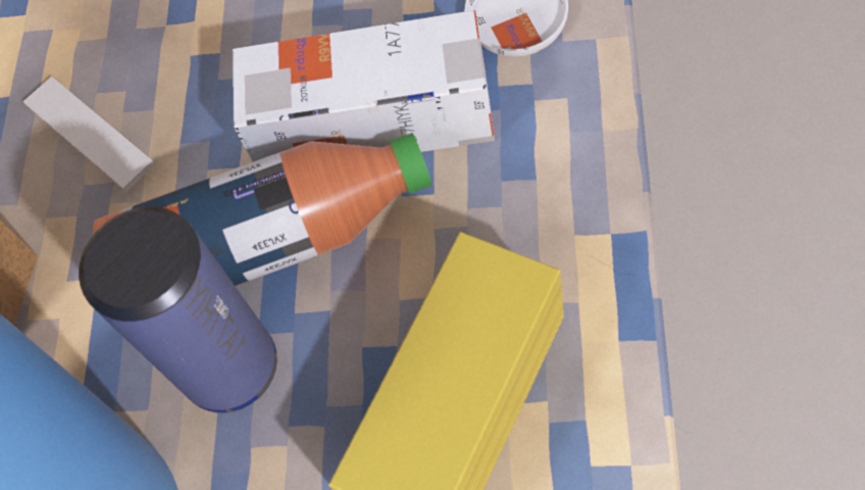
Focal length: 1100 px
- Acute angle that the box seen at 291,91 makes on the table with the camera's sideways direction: 5°
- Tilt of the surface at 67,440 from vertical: 1°
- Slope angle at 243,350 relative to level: 90°
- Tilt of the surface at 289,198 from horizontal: 23°
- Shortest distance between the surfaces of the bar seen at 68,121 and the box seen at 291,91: 6 cm
